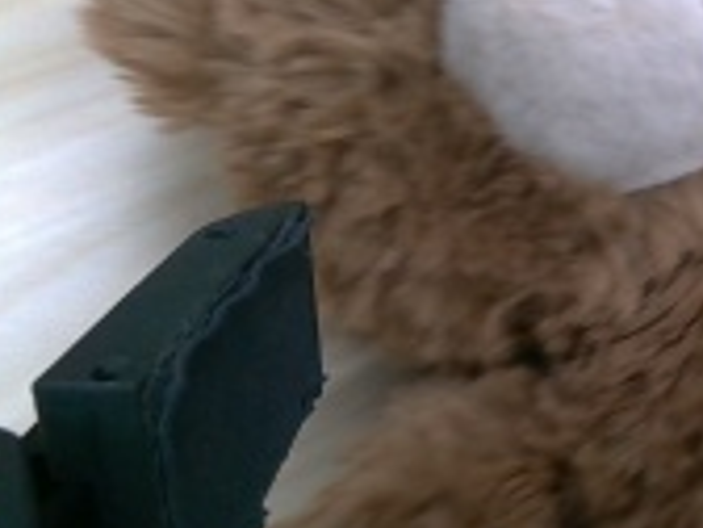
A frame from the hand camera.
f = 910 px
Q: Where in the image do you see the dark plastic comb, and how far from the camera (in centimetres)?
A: not in view
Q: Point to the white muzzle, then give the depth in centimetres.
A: (646, 6), 13.4 cm
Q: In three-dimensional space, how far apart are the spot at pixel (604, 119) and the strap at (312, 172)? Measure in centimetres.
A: not in view
